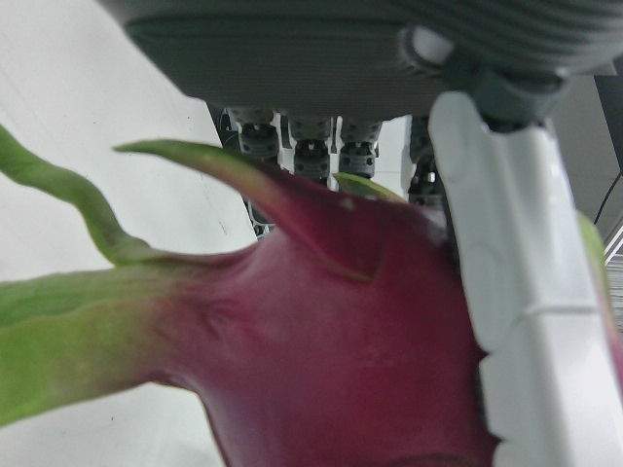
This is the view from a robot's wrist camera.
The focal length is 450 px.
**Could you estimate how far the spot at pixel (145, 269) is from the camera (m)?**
Depth: 0.134 metres.

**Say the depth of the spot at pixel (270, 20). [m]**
0.074 metres.

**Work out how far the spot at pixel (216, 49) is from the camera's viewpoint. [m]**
It's roughly 0.082 metres from the lens.

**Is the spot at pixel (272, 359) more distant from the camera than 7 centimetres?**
Yes

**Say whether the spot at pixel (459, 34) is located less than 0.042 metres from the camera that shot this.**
No

